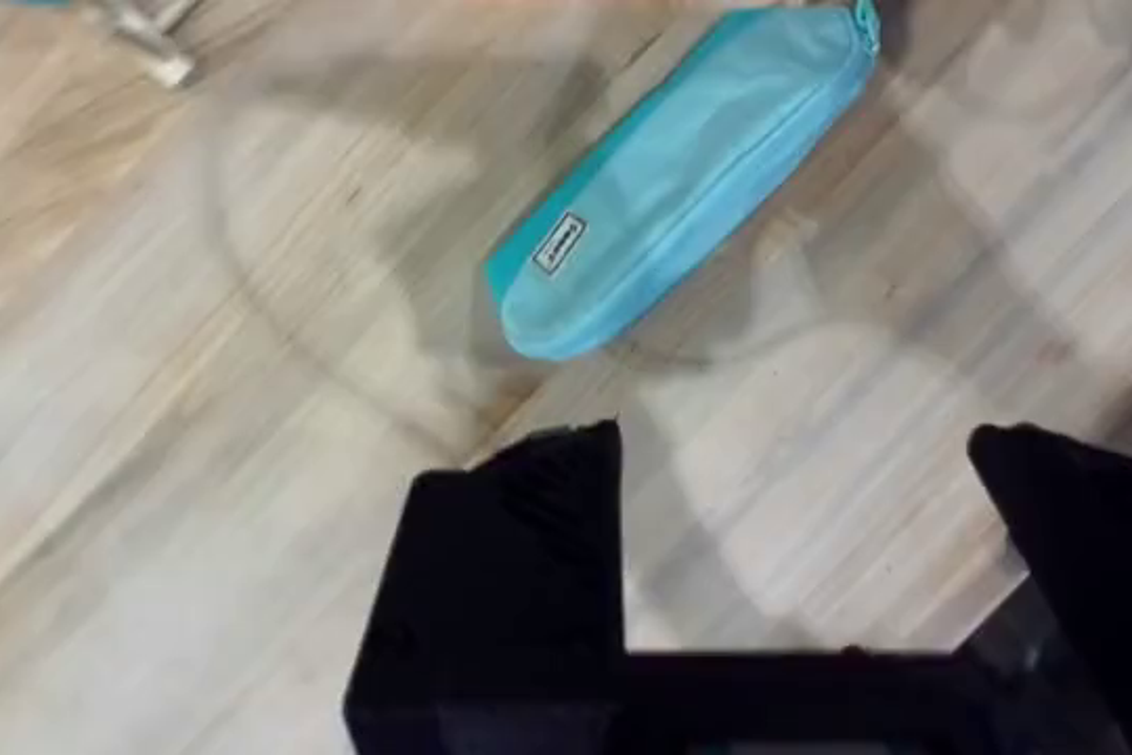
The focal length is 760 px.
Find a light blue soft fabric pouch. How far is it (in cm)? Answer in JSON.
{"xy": [676, 177], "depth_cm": 36.4}
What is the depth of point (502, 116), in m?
0.413
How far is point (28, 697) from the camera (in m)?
0.433
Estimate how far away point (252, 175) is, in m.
0.395
